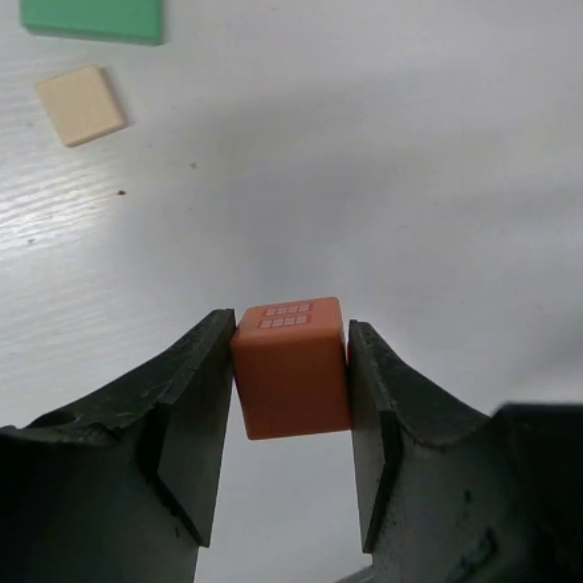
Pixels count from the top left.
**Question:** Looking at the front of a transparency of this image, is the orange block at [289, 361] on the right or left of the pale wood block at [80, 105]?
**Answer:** Right.

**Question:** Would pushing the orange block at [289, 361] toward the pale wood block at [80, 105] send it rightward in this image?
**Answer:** No.

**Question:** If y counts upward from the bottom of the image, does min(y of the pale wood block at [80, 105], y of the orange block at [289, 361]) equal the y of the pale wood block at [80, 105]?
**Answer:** No.

